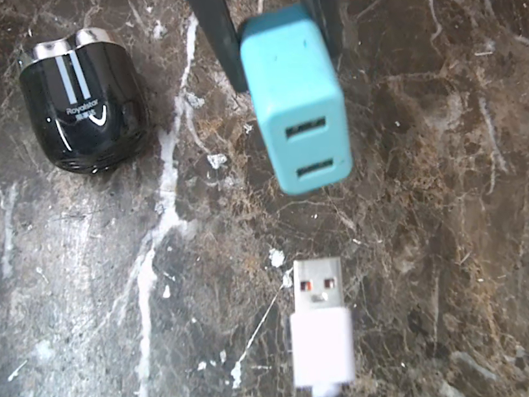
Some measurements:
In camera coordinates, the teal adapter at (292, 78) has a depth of 12.5 centimeters.
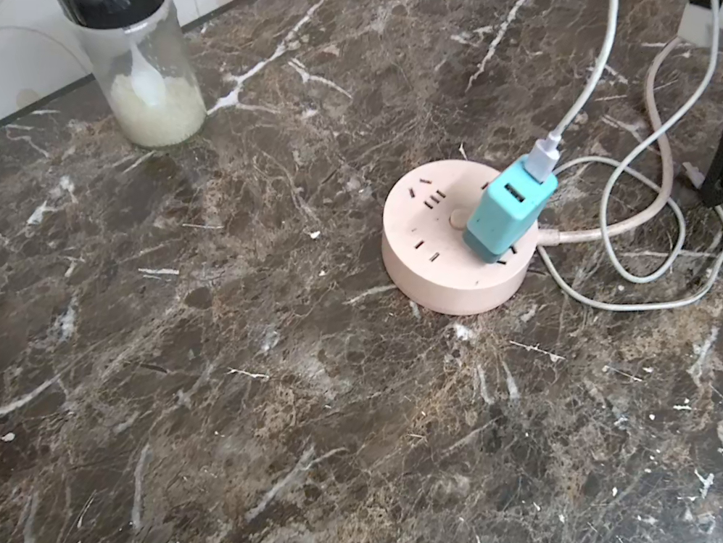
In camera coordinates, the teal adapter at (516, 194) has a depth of 26.2 centimeters.
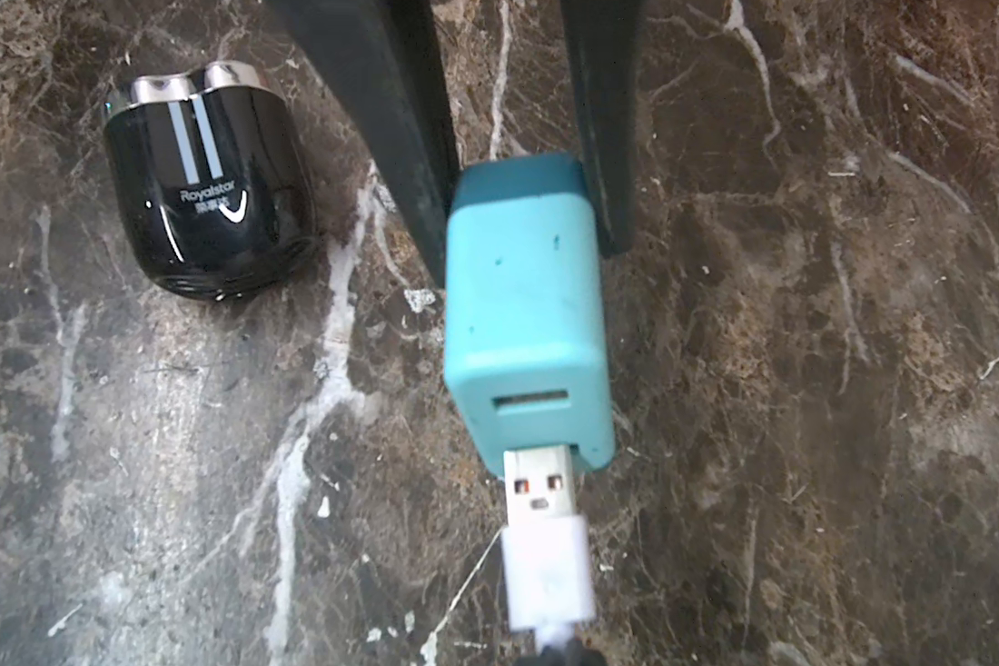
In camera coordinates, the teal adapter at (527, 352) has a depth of 9.1 centimeters.
